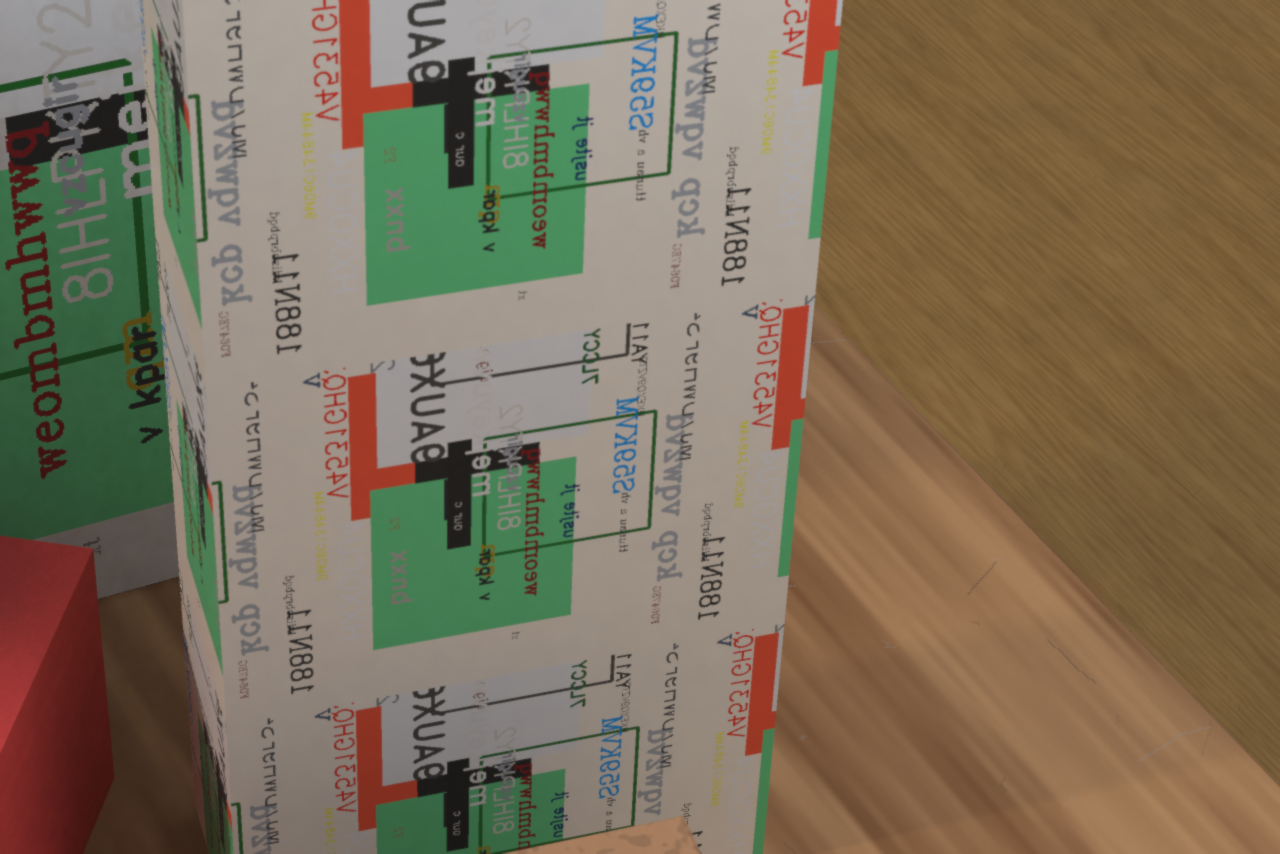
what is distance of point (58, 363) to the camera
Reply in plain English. Point (58, 363) sits about 51.7 centimetres away.
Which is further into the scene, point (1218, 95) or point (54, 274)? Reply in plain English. Point (1218, 95) is more distant.
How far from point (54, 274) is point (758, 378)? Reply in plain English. They're about 13.0 centimetres apart.
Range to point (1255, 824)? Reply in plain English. About 52.1 centimetres.
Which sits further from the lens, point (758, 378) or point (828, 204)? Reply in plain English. Point (828, 204) sits farther back.
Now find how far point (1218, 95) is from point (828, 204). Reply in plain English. Roughly 35.5 centimetres.
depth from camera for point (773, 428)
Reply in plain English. Its depth is about 44.9 centimetres.
